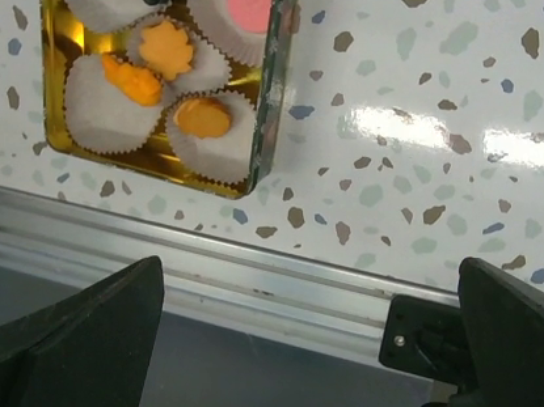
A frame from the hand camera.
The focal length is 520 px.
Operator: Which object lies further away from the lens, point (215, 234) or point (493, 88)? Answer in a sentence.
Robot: Of point (215, 234) and point (493, 88), the one farther from the camera is point (215, 234).
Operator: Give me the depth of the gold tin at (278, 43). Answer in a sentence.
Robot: The depth of the gold tin at (278, 43) is 34.2 centimetres.
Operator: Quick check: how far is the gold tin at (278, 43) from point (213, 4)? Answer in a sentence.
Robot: The distance from the gold tin at (278, 43) to point (213, 4) is 6.8 centimetres.
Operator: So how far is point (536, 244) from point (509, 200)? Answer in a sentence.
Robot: The real-world distance between point (536, 244) and point (509, 200) is approximately 4.1 centimetres.
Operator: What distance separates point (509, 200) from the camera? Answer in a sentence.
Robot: Point (509, 200) is at a depth of 36.9 centimetres.
